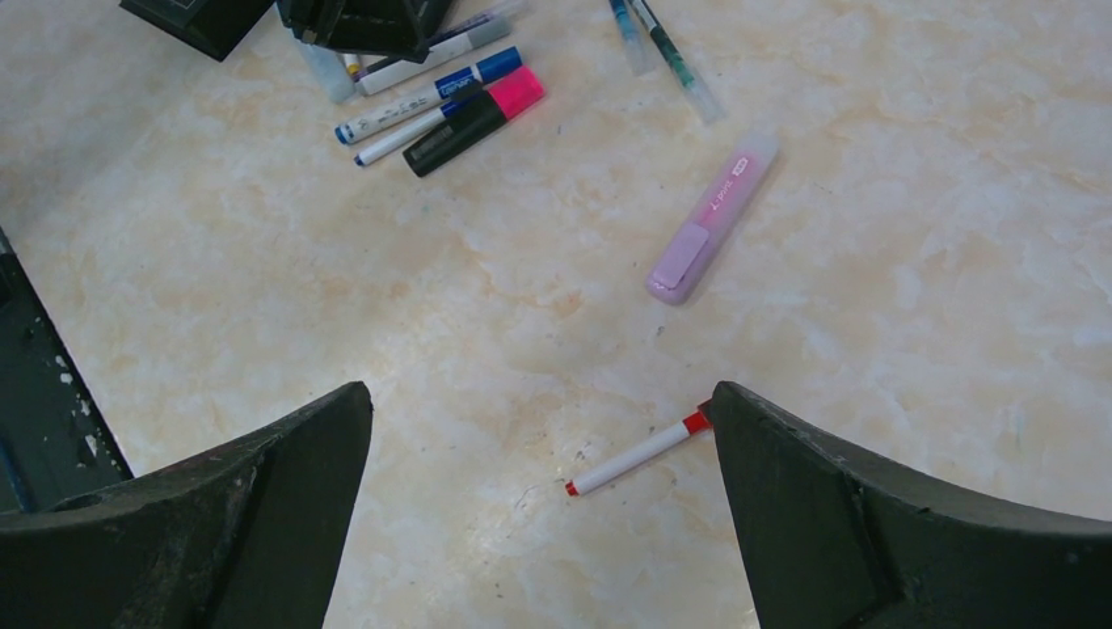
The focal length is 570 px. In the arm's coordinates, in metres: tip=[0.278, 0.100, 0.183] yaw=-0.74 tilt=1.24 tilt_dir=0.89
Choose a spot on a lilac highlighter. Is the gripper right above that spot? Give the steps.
Lilac highlighter: pixel (696, 241)
Going straight down, the gripper lands at: (604, 467)
Gap right in the image ≈ 0.059 m
Gap up in the image ≈ 0.121 m
Image right, in the arm's axes = (cos(yaw), sin(yaw)) = (cos(-0.74), sin(-0.74)) = (0.738, -0.674)
Image up, in the arm's axes = (-sin(yaw), cos(yaw)) = (0.674, 0.738)
Move = gap right · image right + gap up · image up = 0.059 · (0.738, -0.674) + 0.121 · (0.674, 0.738) = (0.125, 0.050) m
New position = tip + move = (0.278, 0.100) + (0.125, 0.050) = (0.403, 0.150) m
Length of the move = √(0.125² + 0.050²) = 0.135 m
Lined up (within 0.02 m)? 0.135 ≥ 0.02, so no
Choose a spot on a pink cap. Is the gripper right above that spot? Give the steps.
Pink cap: pixel (519, 91)
Going straight down, the gripper lands at: (604, 467)
Gap right in the image ≈ -0.048 m
Gap up in the image ≈ 0.249 m
Image right, in the arm's axes = (cos(yaw), sin(yaw)) = (cos(-0.74), sin(-0.74)) = (0.738, -0.674)
Image up, in the arm's axes = (-sin(yaw), cos(yaw)) = (0.674, 0.738)
Move = gap right · image right + gap up · image up = -0.048 · (0.738, -0.674) + 0.249 · (0.674, 0.738) = (0.132, 0.216) m
New position = tip + move = (0.278, 0.100) + (0.132, 0.216) = (0.410, 0.316) m
Length of the move = √(0.132² + 0.216²) = 0.253 m
Lined up (within 0.02 m)? 0.253 ≥ 0.02, so no
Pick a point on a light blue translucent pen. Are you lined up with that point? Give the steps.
Light blue translucent pen: pixel (631, 36)
Going straight down, the gripper lands at: (604, 467)
Gap right in the image ≈ 0.029 m
Gap up in the image ≈ 0.290 m
Image right, in the arm's axes = (cos(yaw), sin(yaw)) = (cos(-0.74), sin(-0.74)) = (0.738, -0.674)
Image up, in the arm's axes = (-sin(yaw), cos(yaw)) = (0.674, 0.738)
Move = gap right · image right + gap up · image up = 0.029 · (0.738, -0.674) + 0.290 · (0.674, 0.738) = (0.217, 0.194) m
New position = tip + move = (0.278, 0.100) + (0.217, 0.194) = (0.495, 0.294) m
Length of the move = √(0.217² + 0.194²) = 0.291 m
Lined up (within 0.02 m)? 0.291 ≥ 0.02, so no
